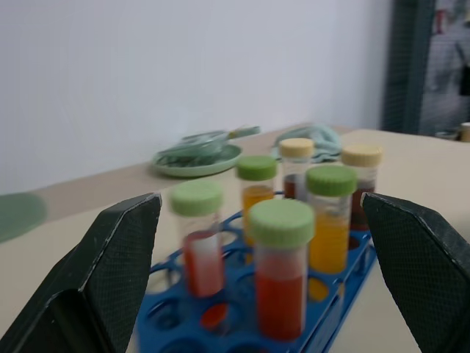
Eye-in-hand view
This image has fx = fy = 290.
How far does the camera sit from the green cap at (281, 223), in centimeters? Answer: 13.9 cm
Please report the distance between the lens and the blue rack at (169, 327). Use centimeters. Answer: 18.3 cm
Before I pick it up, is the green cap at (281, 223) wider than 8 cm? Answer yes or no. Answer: no
